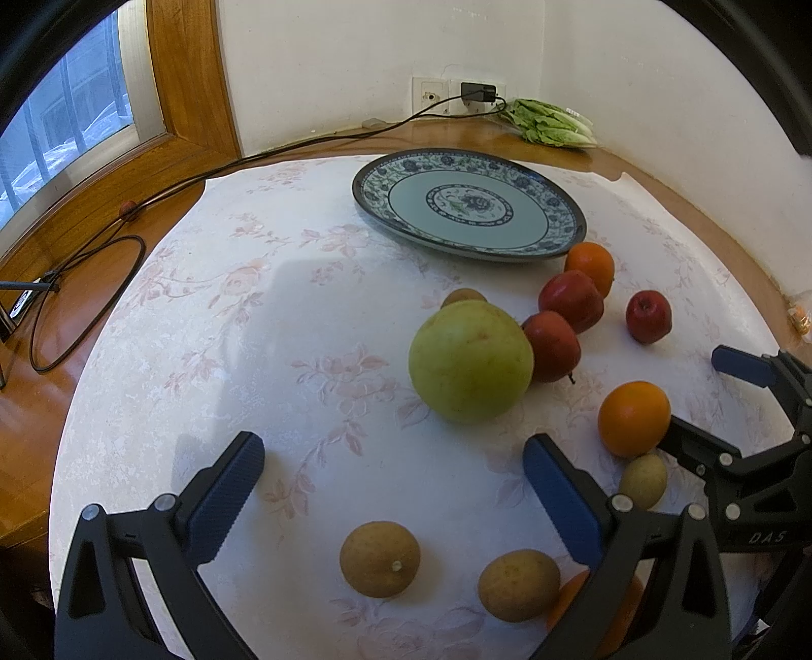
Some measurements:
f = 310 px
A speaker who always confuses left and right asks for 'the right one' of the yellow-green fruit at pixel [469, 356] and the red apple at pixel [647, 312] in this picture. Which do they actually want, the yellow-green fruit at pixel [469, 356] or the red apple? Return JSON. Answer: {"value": "the yellow-green fruit"}
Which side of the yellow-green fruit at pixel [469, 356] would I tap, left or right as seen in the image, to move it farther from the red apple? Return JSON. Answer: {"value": "right"}
